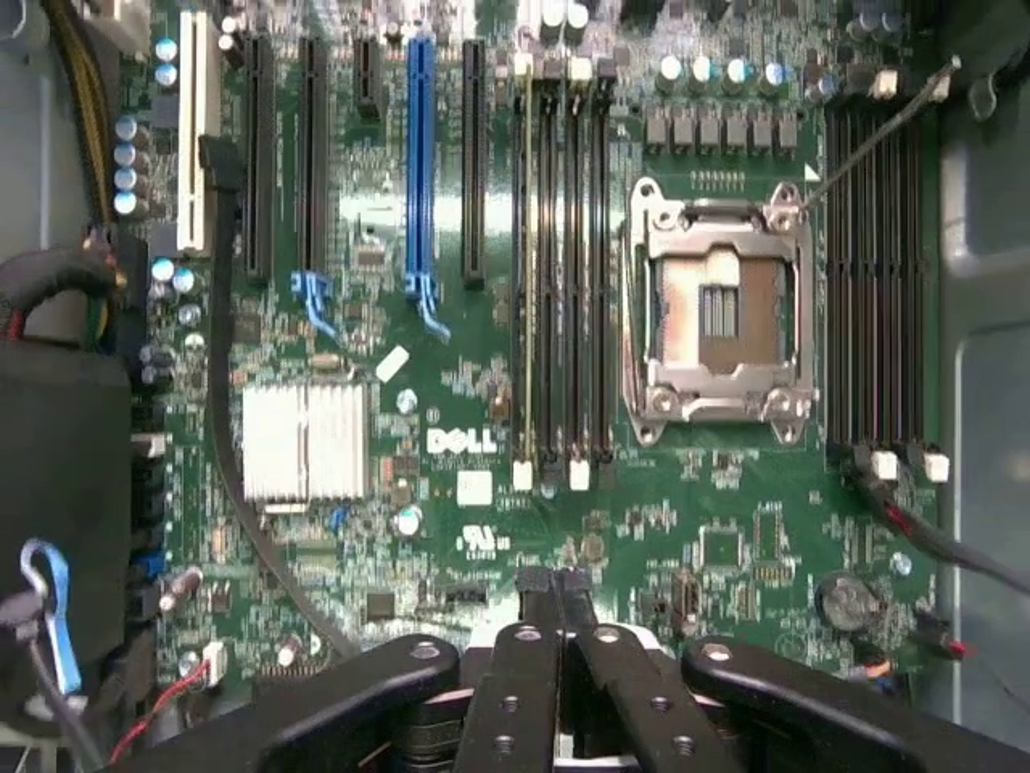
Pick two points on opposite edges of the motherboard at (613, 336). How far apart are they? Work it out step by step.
Physical size ≈ 31.0 cm
Edge pixels: (147, 342), (935, 333)
Apparent size = √((935 - 147)² + (342 - 333)²) = 788 px
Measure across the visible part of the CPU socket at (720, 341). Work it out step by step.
Physical size ≈ 8.5 cm
Edge pixels: (720, 200), (720, 421)
Apparent size = 421 - 200 = 221 px
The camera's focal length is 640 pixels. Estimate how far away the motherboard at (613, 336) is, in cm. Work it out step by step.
Distance from the camera = focal length · physical size / apparent size = 640 · 31.0 / 788 = 25.2 cm
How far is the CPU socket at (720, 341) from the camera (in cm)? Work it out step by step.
Distance from the camera = focal length · physical size / apparent size = 640 · 8.5 / 221 = 24.6 cm
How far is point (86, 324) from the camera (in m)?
0.206
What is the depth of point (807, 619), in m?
0.250
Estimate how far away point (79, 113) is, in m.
0.226
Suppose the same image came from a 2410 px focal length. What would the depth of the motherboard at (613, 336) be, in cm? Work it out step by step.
Distance from the camera = focal length · physical size / apparent size = 2410 · 31.0 / 788 = 94.8 cm
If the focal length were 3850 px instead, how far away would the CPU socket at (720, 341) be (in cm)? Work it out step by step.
Distance from the camera = focal length · physical size / apparent size = 3850 · 8.5 / 221 = 148.1 cm
